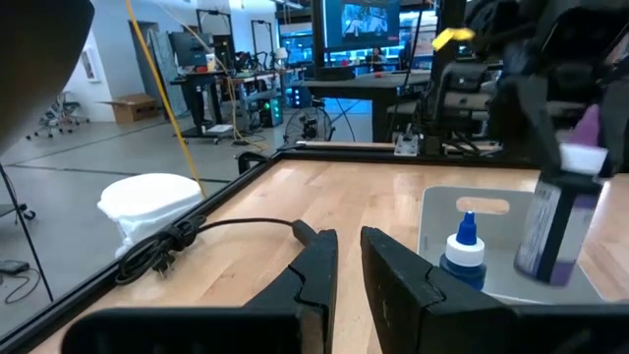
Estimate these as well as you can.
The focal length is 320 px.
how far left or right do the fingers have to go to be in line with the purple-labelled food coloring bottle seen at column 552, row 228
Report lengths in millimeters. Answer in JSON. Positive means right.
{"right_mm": 153}
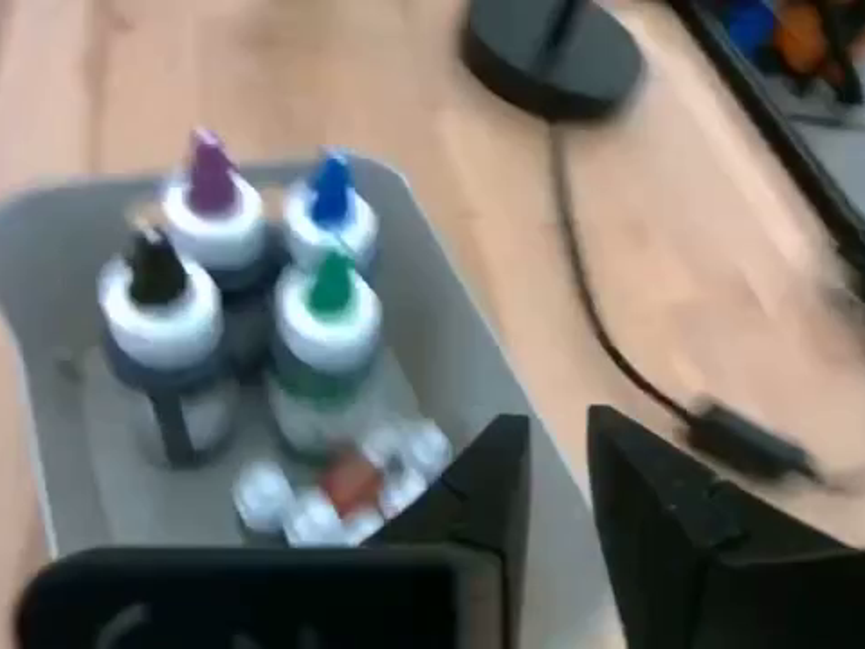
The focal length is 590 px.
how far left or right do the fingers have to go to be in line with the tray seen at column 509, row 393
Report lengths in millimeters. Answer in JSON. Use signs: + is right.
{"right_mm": -9}
